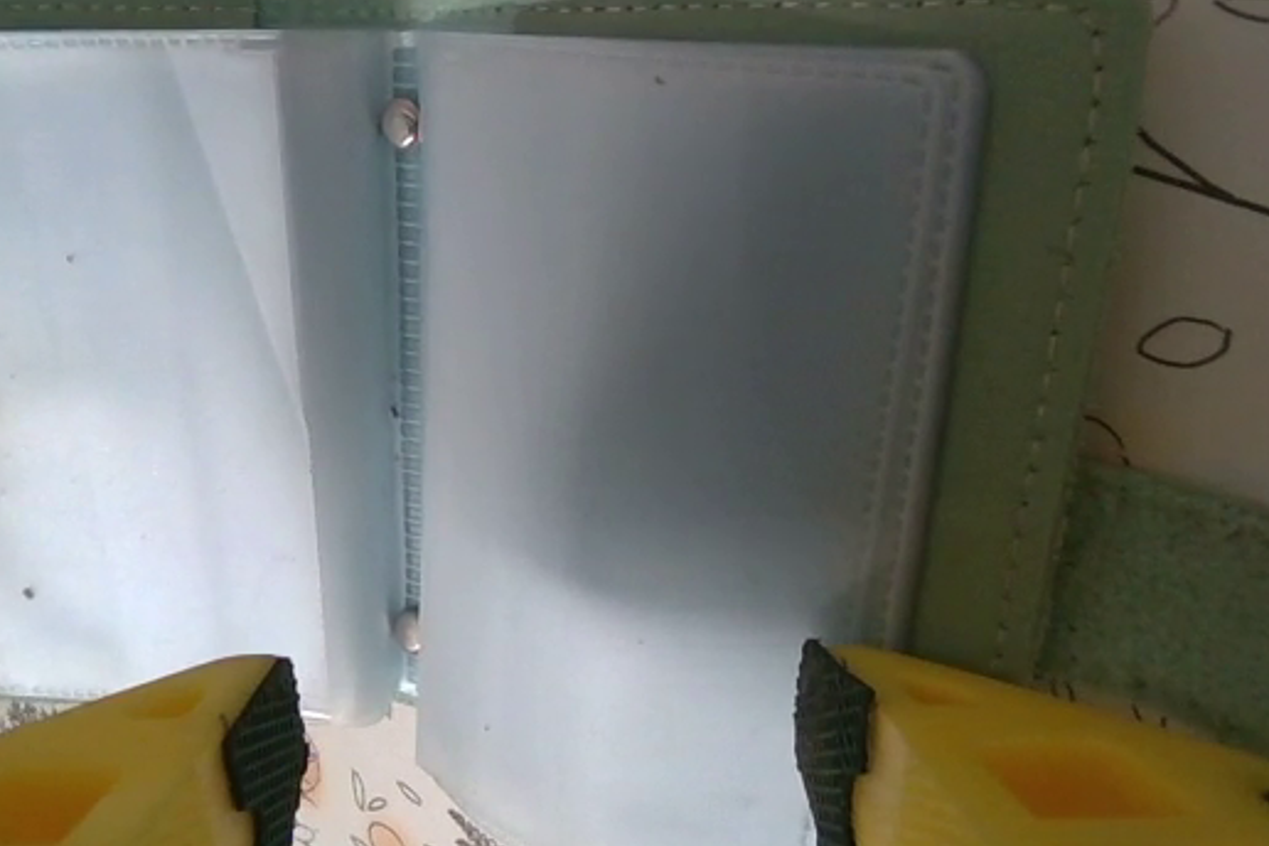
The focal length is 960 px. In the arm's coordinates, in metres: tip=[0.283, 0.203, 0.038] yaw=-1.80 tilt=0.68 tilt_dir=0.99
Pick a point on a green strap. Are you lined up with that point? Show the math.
Green strap: pixel (1196, 576)
Where the gripper would land, going straight down: (609, 647)
Offset right in the image ≈ 0.050 m
Offset up in the image ≈ 0.016 m
Image right, in the arm's axes = (cos(yaw), sin(yaw)) = (cos(-1.80), sin(-1.80)) = (-0.227, -0.974)
Image up, in the arm's axes = (-sin(yaw), cos(yaw)) = (0.974, -0.227)
Move = offset right * image right + offset up * image up = 0.050 * (-0.227, -0.974) + 0.016 * (0.974, -0.227) = (0.004, -0.052) m
Goal = tip + move = (0.283, 0.203) + (0.004, -0.052) = (0.287, 0.151) m
Length of the move = sqrt(0.004^2 + (-0.052)^2) = 0.052 m
Lined up (within 0.02 m)? 0.052 >= 0.02, so no
